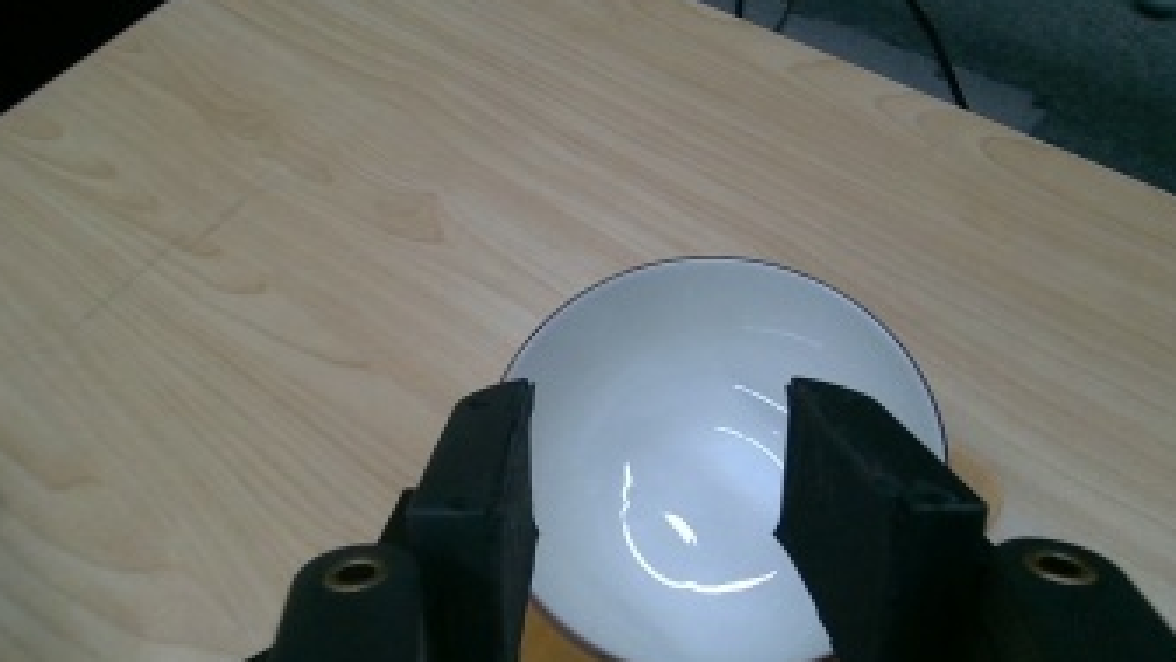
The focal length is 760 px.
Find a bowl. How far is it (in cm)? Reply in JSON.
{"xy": [663, 362], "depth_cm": 22.9}
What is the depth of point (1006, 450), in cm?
25.4
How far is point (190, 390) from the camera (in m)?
0.297
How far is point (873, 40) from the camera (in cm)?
134.6
